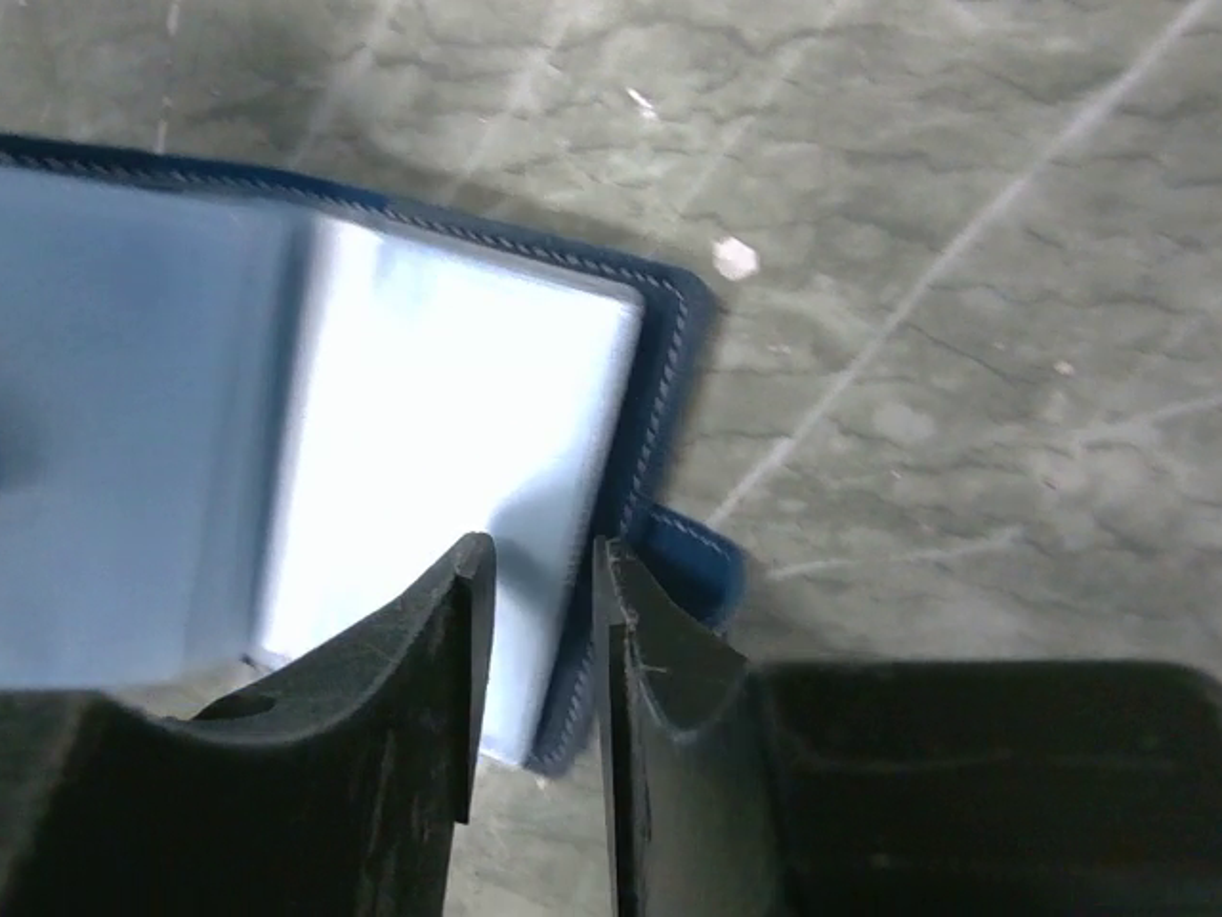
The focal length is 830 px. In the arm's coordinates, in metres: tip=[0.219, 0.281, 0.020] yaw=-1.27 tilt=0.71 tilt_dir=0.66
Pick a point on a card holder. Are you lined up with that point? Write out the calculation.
Card holder: pixel (692, 558)
Going straight down, the gripper lands at: (555, 546)
Error right in the image: about 0.025 m
Error up in the image: about -0.003 m
Image right, in the arm's axes = (cos(yaw), sin(yaw)) = (cos(-1.27), sin(-1.27)) = (0.296, -0.955)
Image up, in the arm's axes = (-sin(yaw), cos(yaw)) = (0.955, 0.296)
Move = error right * image right + error up * image up = 0.025 * (0.296, -0.955) + (-0.003) * (0.955, 0.296) = (0.005, -0.025) m
Target = tip + move = (0.219, 0.281) + (0.005, -0.025) = (0.224, 0.256) m
Distance to move = sqrt(0.005^2 + (-0.025)^2) = 0.025 m
Lined up (within 0.02 m)? 0.025 >= 0.02, so no
